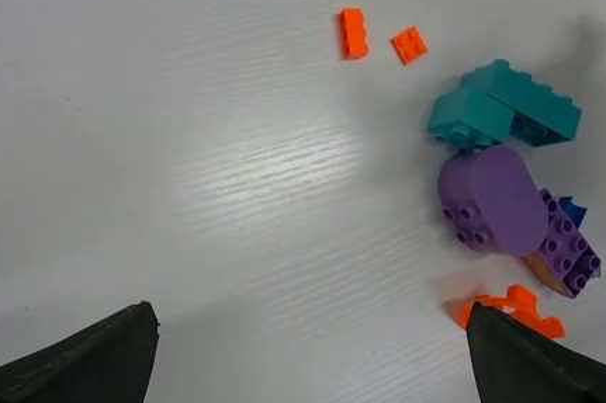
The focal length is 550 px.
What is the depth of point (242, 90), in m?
0.27
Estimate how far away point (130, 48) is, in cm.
24.9
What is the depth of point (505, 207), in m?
0.29
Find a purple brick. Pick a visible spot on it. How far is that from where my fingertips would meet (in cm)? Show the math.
Where the fingertips would meet: pixel (309, 319), depth ≈ 14.9 cm
Purple brick: pixel (492, 204), depth ≈ 29.1 cm
Ahead = object depth - fingertip depth = 29.1 - 14.9 = 14.2 cm
Right of the fingertips ≈ 9.0 cm
Down from the fingertips ≈ -4.3 cm
Distance = sqrt(ahead^2 + right^2 + down^2) = sqrt(14.2^2 + 9.0^2 + (-4.3)^2) = 17.4 cm
